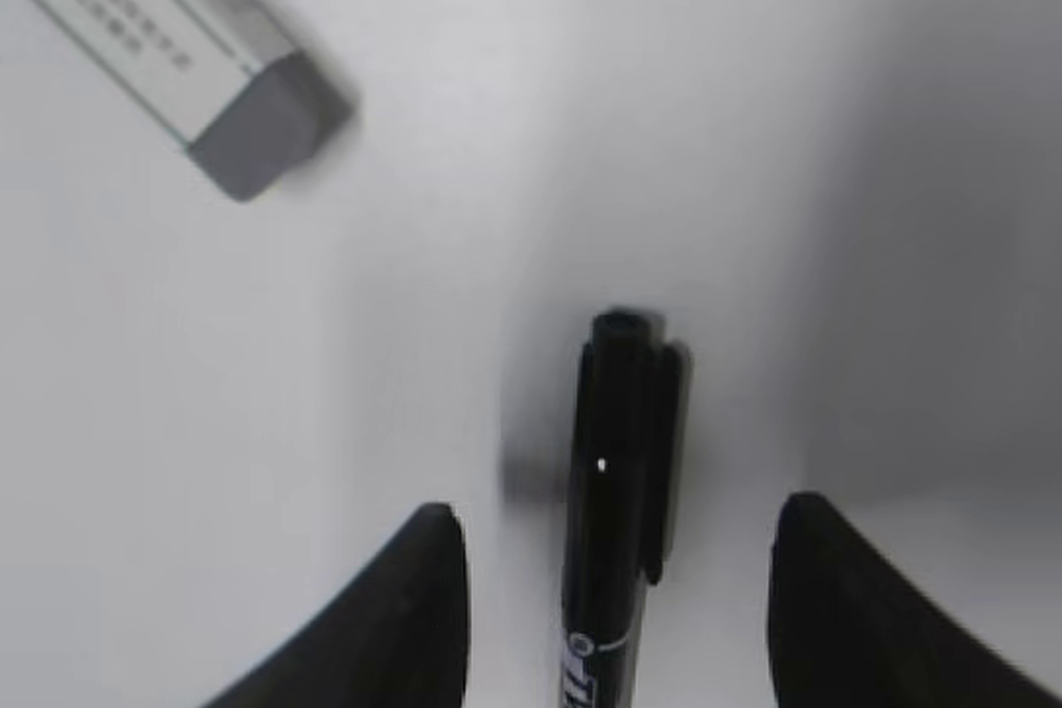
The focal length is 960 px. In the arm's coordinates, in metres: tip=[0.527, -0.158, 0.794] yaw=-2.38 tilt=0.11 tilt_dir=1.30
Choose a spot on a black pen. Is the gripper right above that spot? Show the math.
Black pen: at (609, 605)
Going straight down, the gripper lands at: (625, 534)
Offset right in the picture ≈ -0.001 m
Offset up in the picture ≈ -0.013 m
Picture right, in the arm's axes = (cos(yaw), sin(yaw)) = (cos(-2.38), sin(-2.38)) = (-0.724, -0.690)
Picture up, in the arm's axes = (-sin(yaw), cos(yaw)) = (0.690, -0.724)
Move = offset right × picture right + offset up × picture up = -0.001 × (-0.724, -0.690) + (-0.013) × (0.690, -0.724) = (-0.008, 0.010) m
Target = tip + move = (0.527, -0.158) + (-0.008, 0.010) = (0.519, -0.148) m
Distance to move = √((-0.008)² + 0.010²) = 0.013 m
Lined up (within 0.02 m)? 0.013 < 0.02, so yes
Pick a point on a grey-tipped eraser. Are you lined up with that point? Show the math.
Grey-tipped eraser: at (186, 57)
Going straight down, the gripper lands at: (625, 534)
Offset right in the picture ≈ -0.046 m
Offset up in the picture ≈ 0.060 m
Picture right, in the arm's axes = (cos(yaw), sin(yaw)) = (cos(-2.38), sin(-2.38)) = (-0.724, -0.690)
Picture up, in the arm's axes = (-sin(yaw), cos(yaw)) = (0.690, -0.724)
Move = offset right × picture right + offset up × picture up = -0.046 × (-0.724, -0.690) + 0.060 × (0.690, -0.724) = (0.075, -0.012) m
Target = tip + move = (0.527, -0.158) + (0.075, -0.012) = (0.602, -0.170) m
Distance to move = √(0.075² + (-0.012)²) = 0.076 m
Lined up (within 0.02 m)? 0.076 ≥ 0.02, so no
